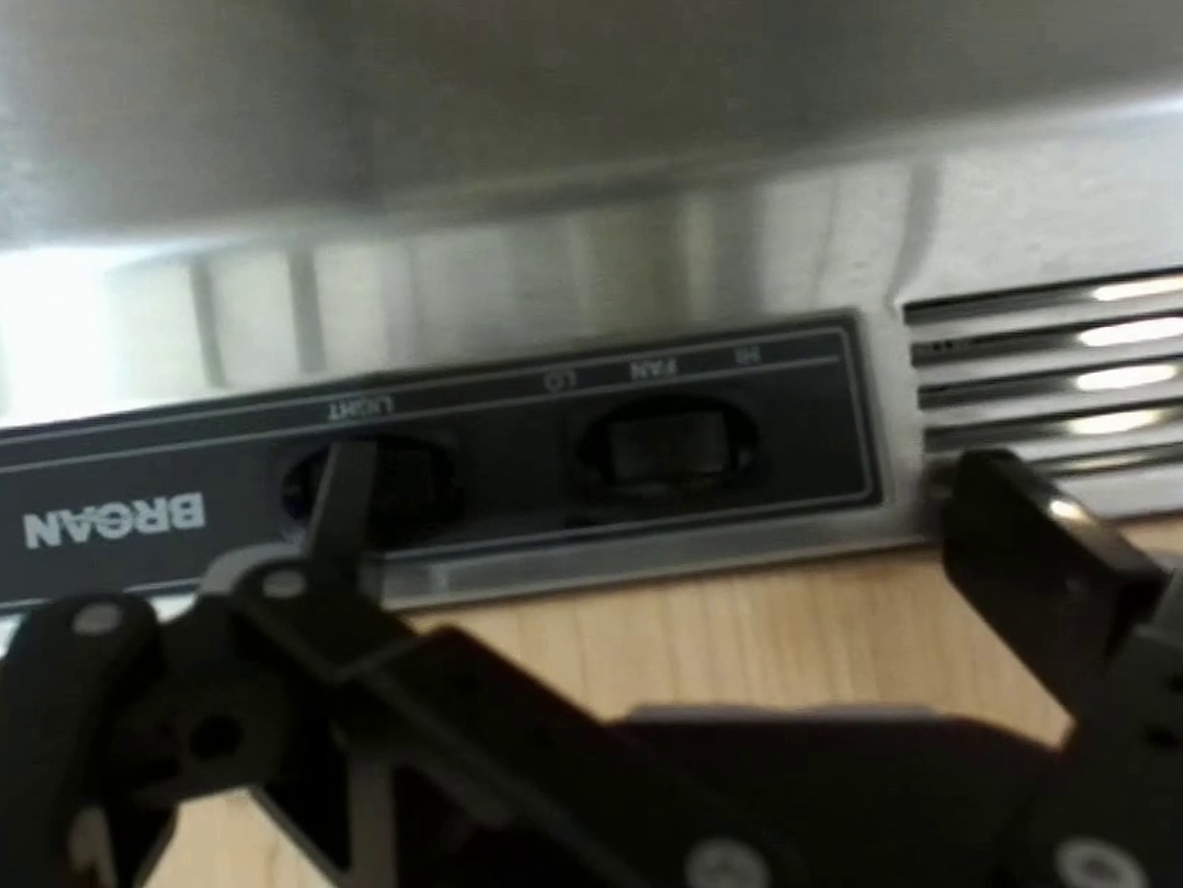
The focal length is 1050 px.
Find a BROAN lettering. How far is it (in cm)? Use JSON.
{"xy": [157, 514], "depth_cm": 16.6}
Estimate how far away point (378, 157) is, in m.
0.154
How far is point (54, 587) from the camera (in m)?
0.167
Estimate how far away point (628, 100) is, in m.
0.147
